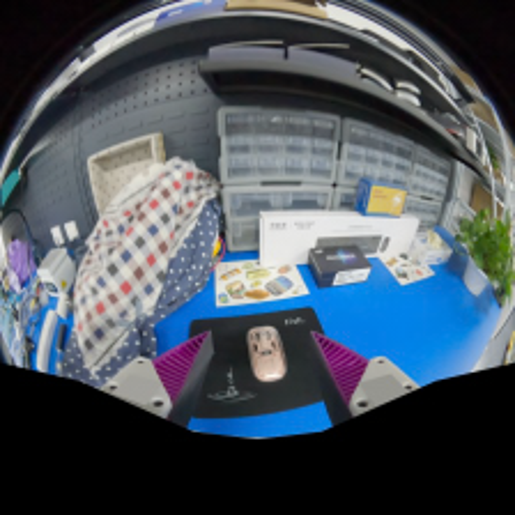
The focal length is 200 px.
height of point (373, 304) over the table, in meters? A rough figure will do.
Approx. 0.00 m.
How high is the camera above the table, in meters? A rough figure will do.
Approx. 0.34 m.
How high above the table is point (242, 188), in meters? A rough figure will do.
Approx. 0.20 m.
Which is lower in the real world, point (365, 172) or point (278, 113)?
Point (365, 172).
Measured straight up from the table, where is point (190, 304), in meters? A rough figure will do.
Approx. 0.00 m.
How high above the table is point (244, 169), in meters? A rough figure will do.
Approx. 0.24 m.
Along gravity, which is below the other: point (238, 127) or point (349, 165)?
Point (349, 165).
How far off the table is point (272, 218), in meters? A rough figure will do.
Approx. 0.14 m.
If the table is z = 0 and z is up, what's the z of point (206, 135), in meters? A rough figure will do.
Approx. 0.33 m.
